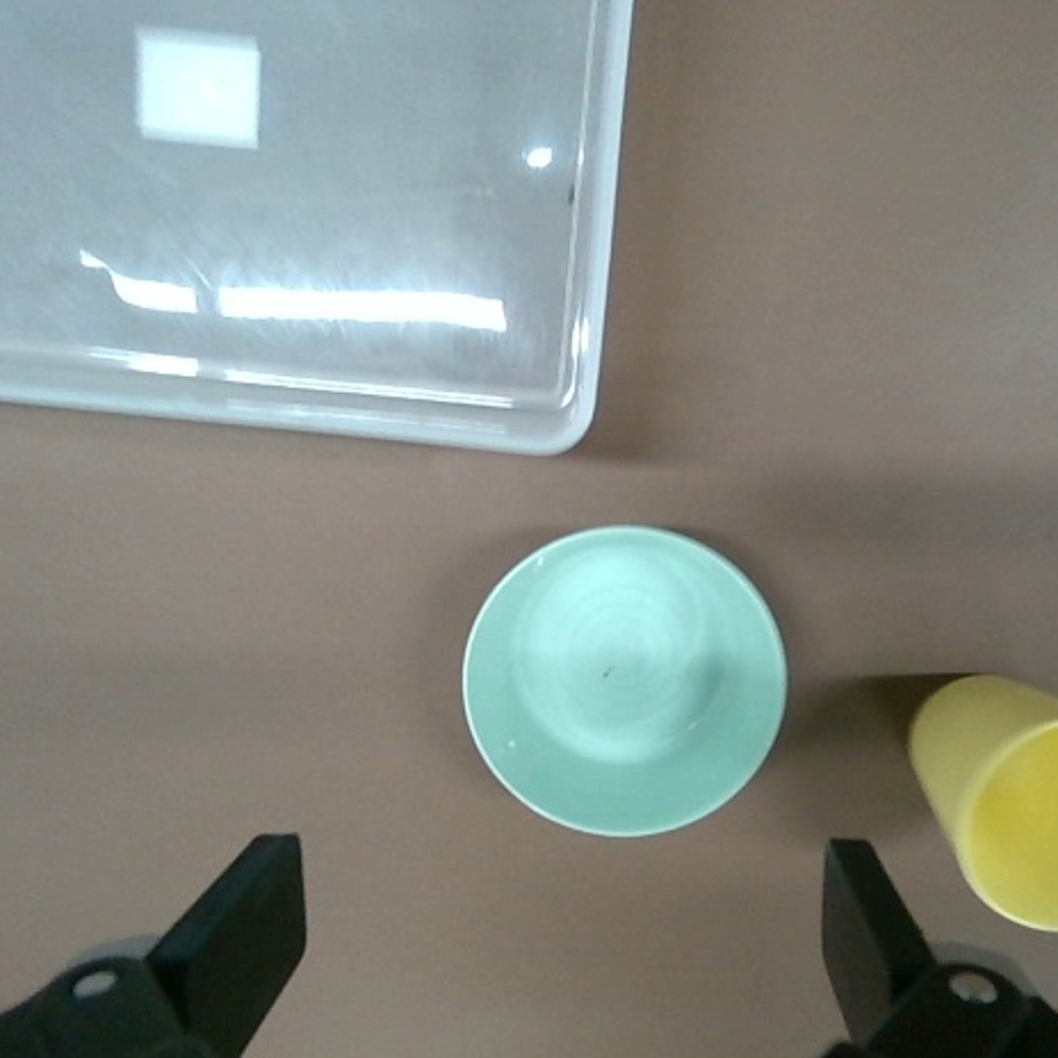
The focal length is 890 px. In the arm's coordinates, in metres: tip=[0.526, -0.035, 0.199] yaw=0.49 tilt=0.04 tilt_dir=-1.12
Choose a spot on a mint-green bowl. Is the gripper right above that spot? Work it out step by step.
Mint-green bowl: at (623, 660)
Where the gripper would land: (595, 639)
Error right in the image ≈ 0.011 m
Error up in the image ≈ -0.008 m
Image right, in the arm's axes = (cos(yaw), sin(yaw)) = (cos(0.49), sin(0.49)) = (0.882, 0.471)
Image up, in the arm's axes = (-sin(yaw), cos(yaw)) = (-0.471, 0.882)
Move = error right * image right + error up * image up = 0.011 * (0.882, 0.471) + (-0.008) * (-0.471, 0.882) = (0.013, -0.002) m
Goal = tip + move = (0.526, -0.035) + (0.013, -0.002) = (0.539, -0.037) m
Distance to move = sqrt(0.013^2 + (-0.002)^2) = 0.013 m
Lined up (within 0.02 m)? 0.013 < 0.02, so yes
